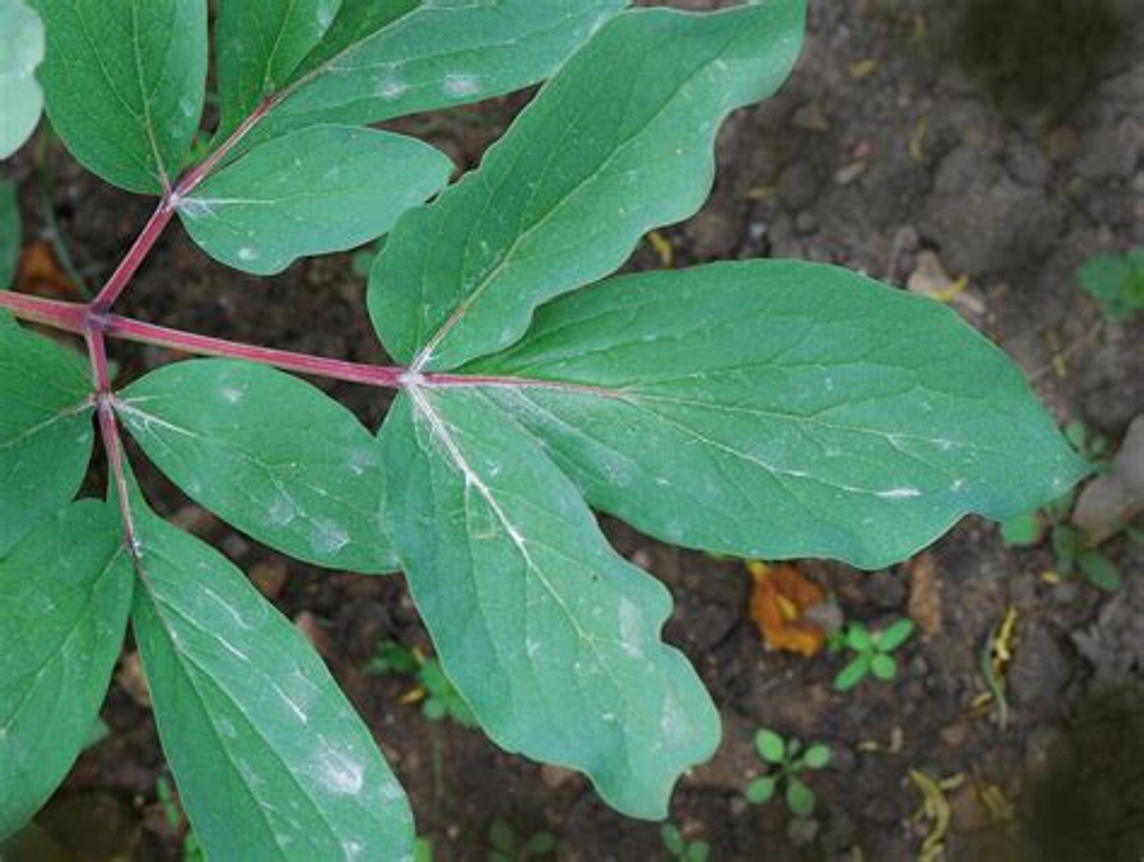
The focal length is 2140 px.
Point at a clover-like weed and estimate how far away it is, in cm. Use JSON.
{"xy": [870, 650], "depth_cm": 43.4}
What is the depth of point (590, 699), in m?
0.305
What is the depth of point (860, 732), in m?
0.436
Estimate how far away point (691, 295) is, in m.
0.316
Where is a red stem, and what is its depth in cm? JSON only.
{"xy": [254, 353], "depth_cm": 32.3}
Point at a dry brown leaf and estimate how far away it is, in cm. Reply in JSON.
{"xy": [785, 609], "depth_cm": 43.5}
